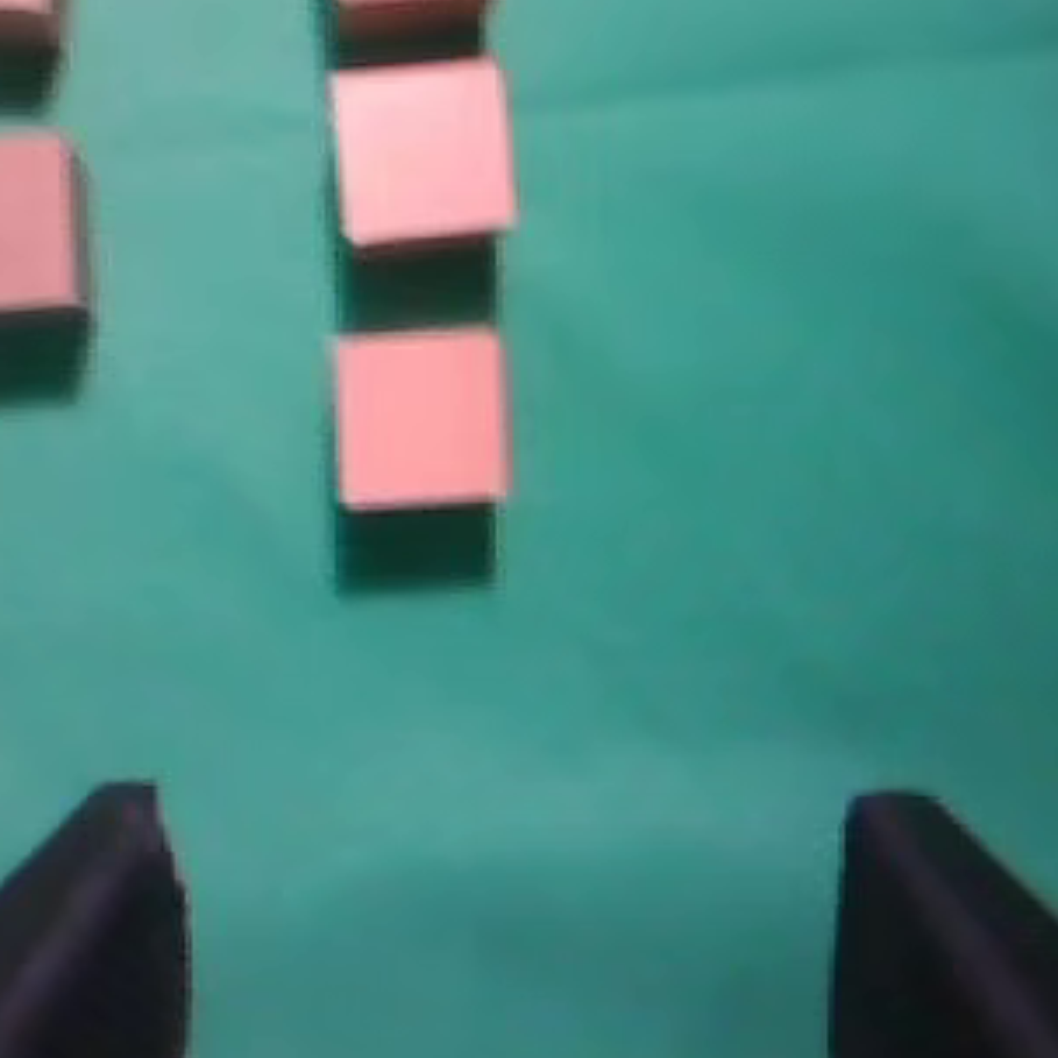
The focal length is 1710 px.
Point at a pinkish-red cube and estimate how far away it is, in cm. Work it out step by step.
Pixel: (424, 144)
Edges: (415, 63), (431, 244)
Size in pixels = √((431 - 415)² + (244 - 63)²) = 182 px
Real size ≈ 3.2 cm
Distance = focal length · real size / size in pixels = 1710 · 3.2 / 182 = 30.1 cm
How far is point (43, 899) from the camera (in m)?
0.096
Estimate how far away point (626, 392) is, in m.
0.333
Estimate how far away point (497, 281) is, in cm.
33.2
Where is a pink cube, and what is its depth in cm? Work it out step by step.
Pixel: (417, 392)
Edges: (416, 334), (426, 509)
Size in pixels = √((426 - 416)² + (509 - 334)²) = 175 px
Real size ≈ 3.1 cm
Distance = focal length · real size / size in pixels = 1710 · 3.1 / 175 = 30.3 cm
